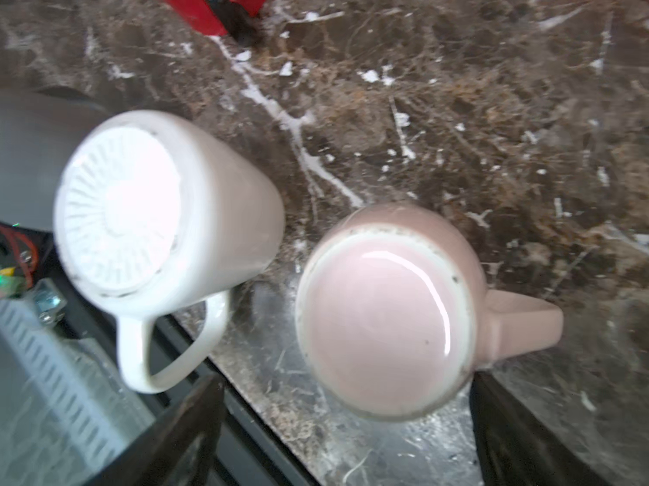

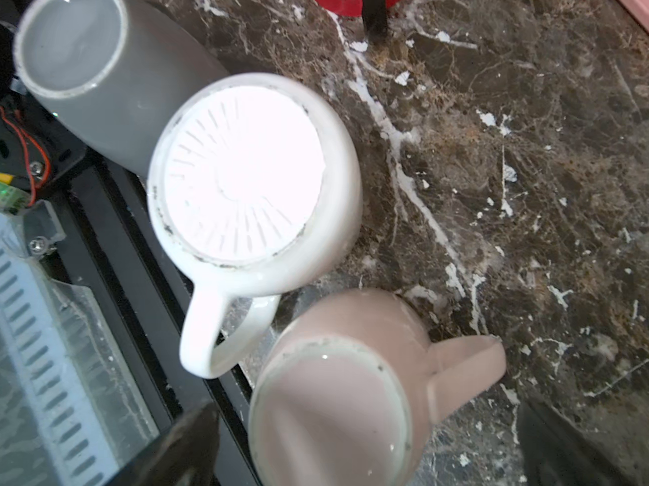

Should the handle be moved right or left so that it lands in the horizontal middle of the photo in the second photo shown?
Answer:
Left
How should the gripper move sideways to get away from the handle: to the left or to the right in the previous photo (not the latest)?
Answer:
Right
